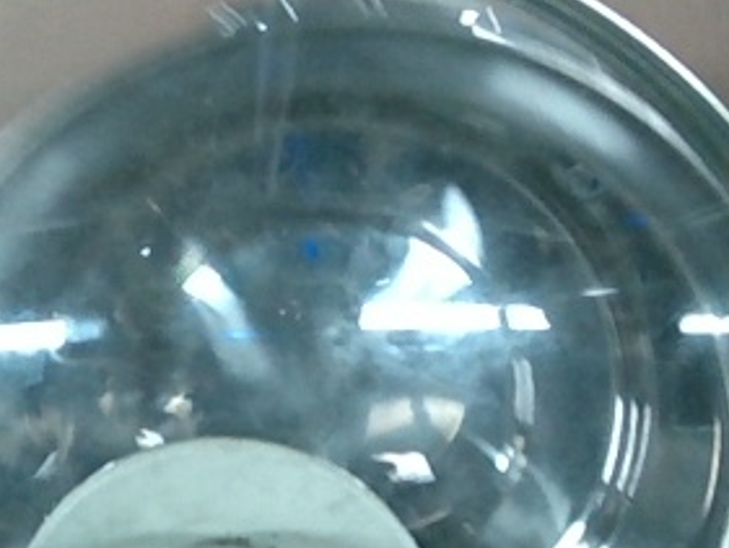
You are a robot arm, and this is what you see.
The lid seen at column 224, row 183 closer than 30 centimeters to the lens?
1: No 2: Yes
2
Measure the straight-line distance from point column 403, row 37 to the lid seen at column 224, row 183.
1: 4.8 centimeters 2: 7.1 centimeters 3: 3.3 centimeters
1
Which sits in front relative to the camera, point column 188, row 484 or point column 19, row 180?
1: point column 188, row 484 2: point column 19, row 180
1
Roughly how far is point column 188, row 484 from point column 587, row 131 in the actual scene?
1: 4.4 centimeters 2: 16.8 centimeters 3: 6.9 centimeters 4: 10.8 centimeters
4
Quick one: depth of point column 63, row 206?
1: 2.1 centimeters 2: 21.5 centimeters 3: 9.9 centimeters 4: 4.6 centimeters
2
